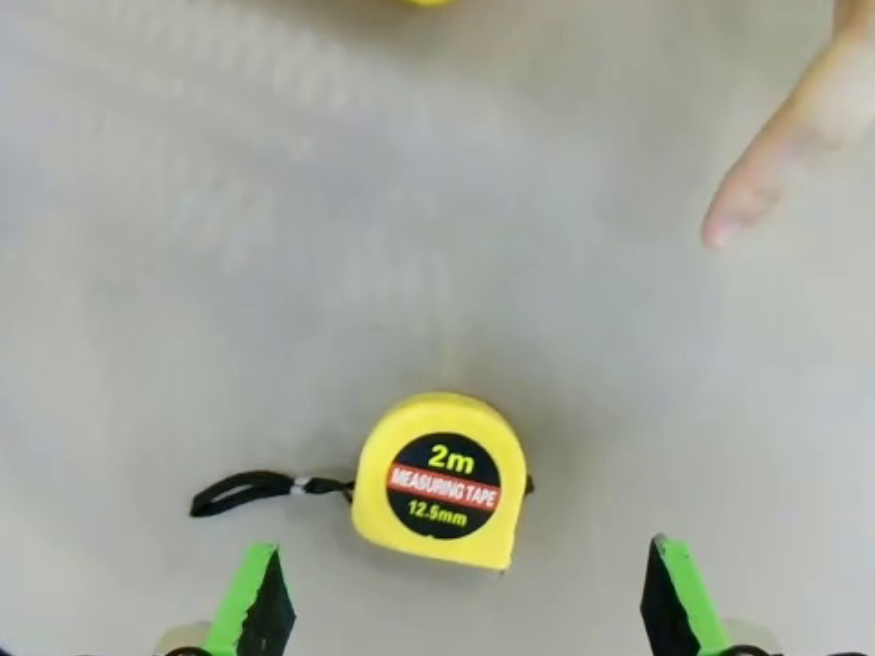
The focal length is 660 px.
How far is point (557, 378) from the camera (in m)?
0.237
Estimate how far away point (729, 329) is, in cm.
23.5
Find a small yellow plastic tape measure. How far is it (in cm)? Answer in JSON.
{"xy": [440, 494], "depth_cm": 22.1}
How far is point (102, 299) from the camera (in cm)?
23.1
